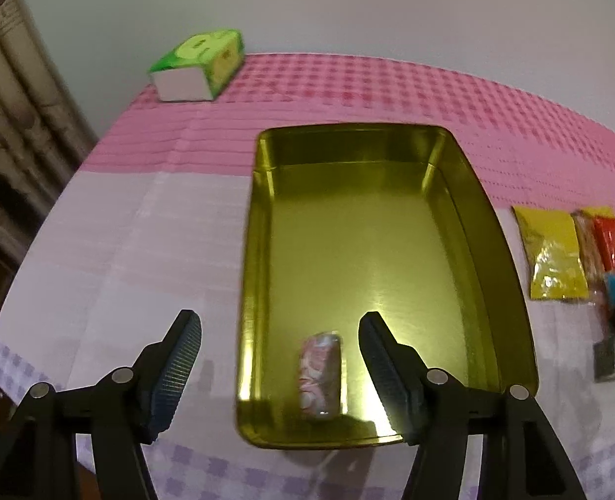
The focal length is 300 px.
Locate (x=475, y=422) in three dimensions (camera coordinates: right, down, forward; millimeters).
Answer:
(50, 50, 68)

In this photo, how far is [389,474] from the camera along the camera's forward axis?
150 mm

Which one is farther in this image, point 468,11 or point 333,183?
point 468,11

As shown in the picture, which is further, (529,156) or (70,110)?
(70,110)

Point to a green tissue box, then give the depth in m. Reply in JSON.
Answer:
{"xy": [198, 65], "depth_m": 0.316}

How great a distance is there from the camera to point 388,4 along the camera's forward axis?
0.33 meters

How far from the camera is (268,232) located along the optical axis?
0.797 ft

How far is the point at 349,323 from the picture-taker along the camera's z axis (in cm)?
20.6

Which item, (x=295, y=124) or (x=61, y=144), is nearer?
(x=295, y=124)

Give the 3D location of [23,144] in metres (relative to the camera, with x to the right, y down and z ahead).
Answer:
(-0.685, -0.253, 0.458)

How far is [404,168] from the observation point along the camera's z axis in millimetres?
278

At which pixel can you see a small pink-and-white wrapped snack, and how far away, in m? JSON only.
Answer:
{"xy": [320, 374], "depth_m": 0.159}

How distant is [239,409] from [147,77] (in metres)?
0.65

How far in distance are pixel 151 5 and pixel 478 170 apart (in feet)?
1.91

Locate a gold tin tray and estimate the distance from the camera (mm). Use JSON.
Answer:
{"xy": [376, 139], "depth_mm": 256}

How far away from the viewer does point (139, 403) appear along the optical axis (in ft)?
0.20

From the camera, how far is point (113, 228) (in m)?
0.26

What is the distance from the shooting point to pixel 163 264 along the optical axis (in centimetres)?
23.6

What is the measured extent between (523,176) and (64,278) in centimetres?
50.1

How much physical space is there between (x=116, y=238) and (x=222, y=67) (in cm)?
27.8
